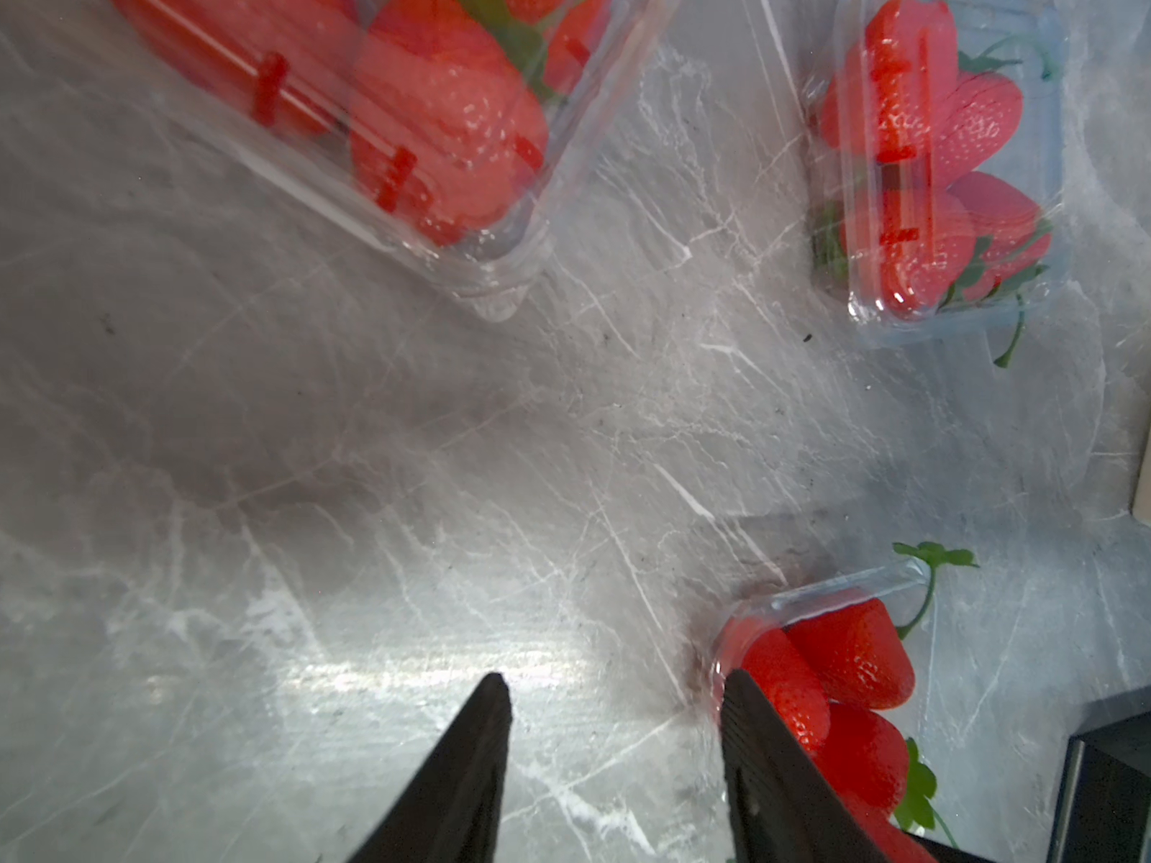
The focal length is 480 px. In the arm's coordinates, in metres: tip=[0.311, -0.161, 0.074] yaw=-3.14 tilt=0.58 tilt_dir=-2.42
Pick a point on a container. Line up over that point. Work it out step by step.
Container: pixel (933, 82)
Going straight down, the gripper lands at: (535, 583)
Error right in the image ≈ 0.113 m
Error up in the image ≈ 0.141 m
Image right, in the arm's axes = (cos(yaw), sin(yaw)) = (cos(-3.14), sin(-3.14)) = (-1.000, -0.002)
Image up, in the arm's axes = (-sin(yaw), cos(yaw)) = (0.002, -1.000)
Move = error right × image right + error up × image up = 0.113 × (-1.000, -0.002) + 0.141 × (0.002, -1.000) = (-0.113, -0.141) m
Target = tip + move = (0.311, -0.161) + (-0.113, -0.141) = (0.198, -0.302) m
Distance to move = √((-0.113)² + (-0.141)²) = 0.181 m
Lined up before the move (within 0.02 m)? 0.181 ≥ 0.02, so no
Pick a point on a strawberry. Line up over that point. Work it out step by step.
Strawberry: pixel (775, 663)
Going straight down, the gripper lands at: (535, 583)
Error right in the image ≈ 0.079 m
Error up in the image ≈ -0.035 m
Image right, in the arm's axes = (cos(yaw), sin(yaw)) = (cos(-3.14), sin(-3.14)) = (-1.000, -0.002)
Image up, in the arm's axes = (-sin(yaw), cos(yaw)) = (0.002, -1.000)
Move = error right × image right + error up × image up = 0.079 × (-1.000, -0.002) + (-0.035) × (0.002, -1.000) = (-0.079, 0.035) m
Target = tip + move = (0.311, -0.161) + (-0.079, 0.035) = (0.232, -0.126) m
Distance to move = √((-0.079)² + 0.035²) = 0.086 m
Lined up before the move (within 0.02 m)? 0.086 ≥ 0.02, so no
